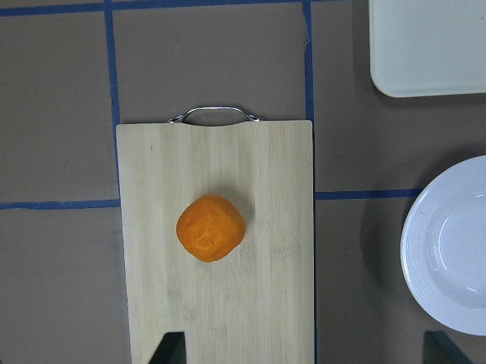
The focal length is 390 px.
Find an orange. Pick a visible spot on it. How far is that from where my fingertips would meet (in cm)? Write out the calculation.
Where the fingertips would meet: at (301, 342), depth ≈ 16.0 cm
Orange: at (211, 226), depth ≈ 42.5 cm
Forward = object depth - fingertip depth = 42.5 - 16.0 = 26.5 cm
Right of the fingertips ≈ -7.7 cm
Down from the fingertips ≈ -3.1 cm
Distance = √(forward² + right² + down²) = √(26.5² + (-7.7)² + (-3.1)²) = 27.8 cm
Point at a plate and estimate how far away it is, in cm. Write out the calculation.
Pixel: (468, 241)
Opposite edges: (468, 159), (468, 333)
Apparent size = 333 - 159 = 174 px
True size ≈ 21.2 cm
Distance from the camera = focal length × true size / apparent size = 390 × 21.2 / 174 = 47.5 cm
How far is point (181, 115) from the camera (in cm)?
48.8
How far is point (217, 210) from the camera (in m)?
0.43
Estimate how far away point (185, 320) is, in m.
0.51
